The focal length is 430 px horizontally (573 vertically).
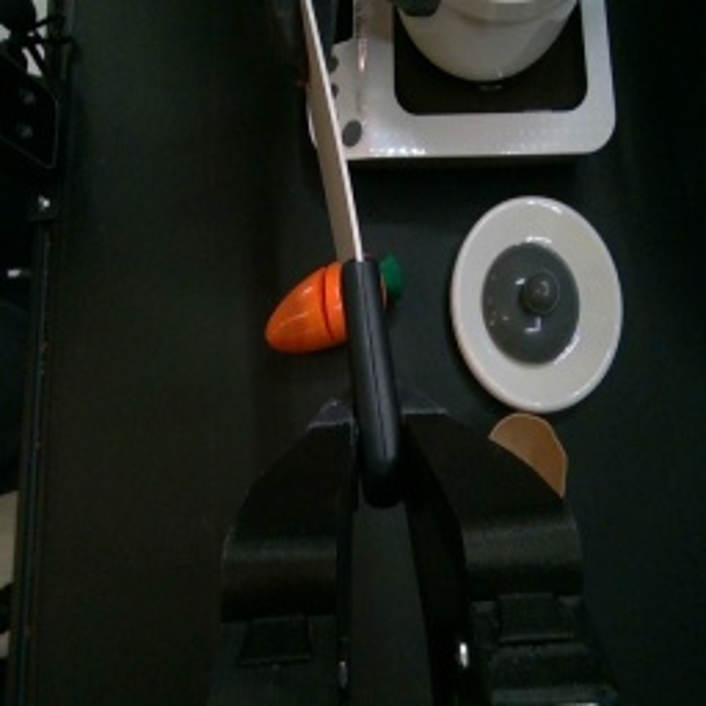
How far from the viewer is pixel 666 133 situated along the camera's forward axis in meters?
0.285

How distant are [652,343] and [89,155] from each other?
397 mm

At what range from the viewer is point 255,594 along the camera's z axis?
71 mm

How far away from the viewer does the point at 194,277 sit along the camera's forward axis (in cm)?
29.2

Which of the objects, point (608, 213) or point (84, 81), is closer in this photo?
point (608, 213)

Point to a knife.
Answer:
(337,166)

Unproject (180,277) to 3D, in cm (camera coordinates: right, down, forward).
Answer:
(-11.7, -3.9, 29.3)

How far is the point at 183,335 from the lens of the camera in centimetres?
28.4

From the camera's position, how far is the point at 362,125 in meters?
0.271

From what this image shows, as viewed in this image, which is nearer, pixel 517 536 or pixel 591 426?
pixel 517 536

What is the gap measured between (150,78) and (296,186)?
0.464 ft

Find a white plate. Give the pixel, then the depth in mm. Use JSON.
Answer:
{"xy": [544, 301], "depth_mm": 247}

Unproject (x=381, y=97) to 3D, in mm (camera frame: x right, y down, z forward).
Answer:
(19, -121, 273)

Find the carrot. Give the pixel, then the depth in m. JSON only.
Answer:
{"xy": [310, 307], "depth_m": 0.248}

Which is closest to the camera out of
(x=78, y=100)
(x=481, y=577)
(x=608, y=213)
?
(x=481, y=577)

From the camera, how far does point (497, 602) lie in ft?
0.236

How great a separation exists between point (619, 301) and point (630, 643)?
14.2 centimetres

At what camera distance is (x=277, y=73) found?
322 millimetres

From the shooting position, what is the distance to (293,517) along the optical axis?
78mm

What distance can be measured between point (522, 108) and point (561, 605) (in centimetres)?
27.0
